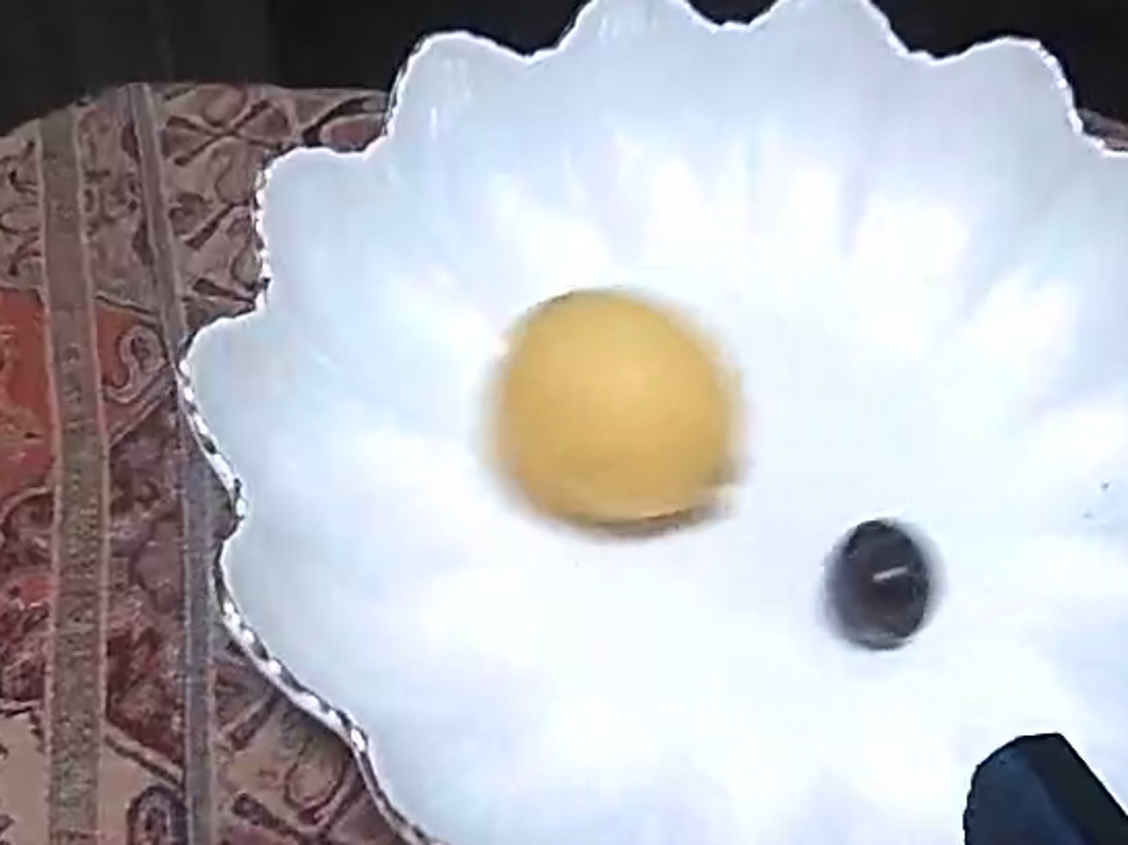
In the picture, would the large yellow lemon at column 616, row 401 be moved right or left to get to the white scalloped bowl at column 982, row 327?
Right.

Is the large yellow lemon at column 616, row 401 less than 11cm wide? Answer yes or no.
Yes.

